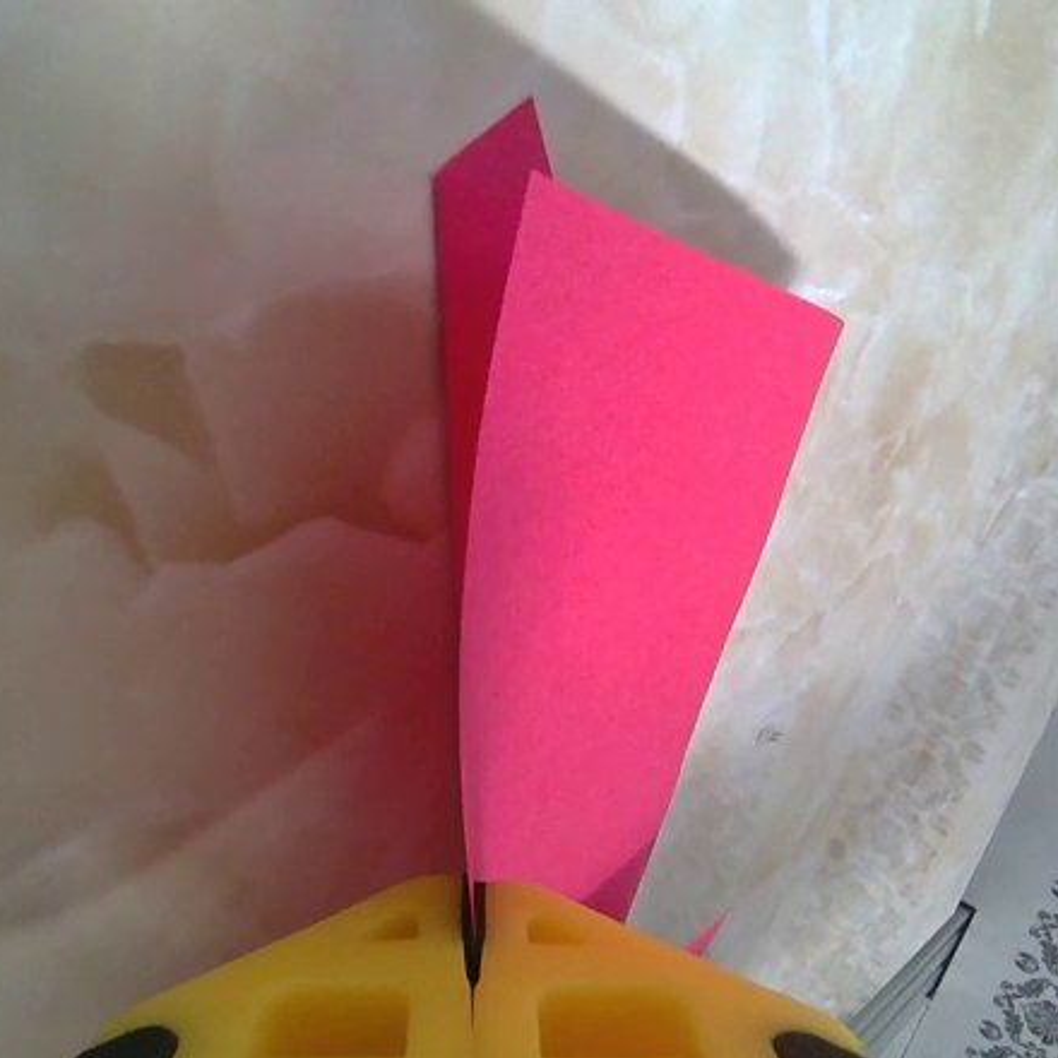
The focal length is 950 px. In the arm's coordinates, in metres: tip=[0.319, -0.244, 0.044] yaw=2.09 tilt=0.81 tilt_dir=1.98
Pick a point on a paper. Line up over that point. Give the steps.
Paper: pixel (631, 378)
Spot straight below the gripper: (295, 788)
Offset right in the image: about 0.056 m
Offset up in the image: about 0.037 m
Image right, in the arm's axes = (cos(yaw), sin(yaw)) = (cos(2.09), sin(2.09)) = (-0.496, 0.868)
Image up, in the arm's axes = (-sin(yaw), cos(yaw)) = (-0.868, -0.496)
Move = offset right * image right + offset up * image up = 0.056 * (-0.496, 0.868) + 0.037 * (-0.868, -0.496) = (-0.060, 0.030) m
Target = tip + move = (0.319, -0.244) + (-0.060, 0.030) = (0.259, -0.214) m
Length of the move = sqrt((-0.060)^2 + 0.030^2) = 0.067 m
Already lined up (within 0.02 m)? 0.067 >= 0.02, so no
